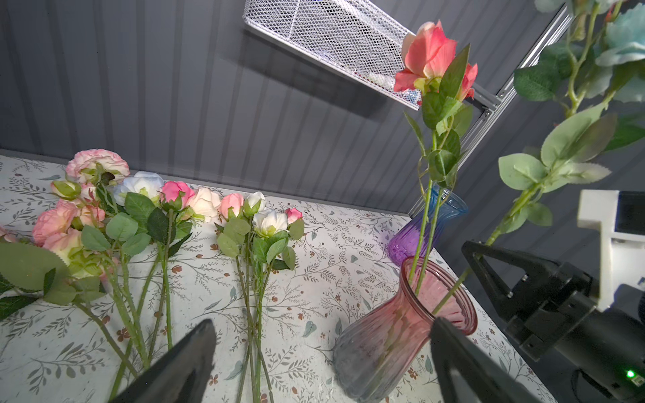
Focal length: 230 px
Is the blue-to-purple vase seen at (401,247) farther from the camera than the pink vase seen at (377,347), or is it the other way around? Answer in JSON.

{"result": "blue-to-purple vase"}

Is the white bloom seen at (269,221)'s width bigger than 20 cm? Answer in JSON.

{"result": false}

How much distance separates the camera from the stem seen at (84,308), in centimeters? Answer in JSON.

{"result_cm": 29.1}

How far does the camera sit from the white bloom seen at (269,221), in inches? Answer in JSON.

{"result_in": 18.7}

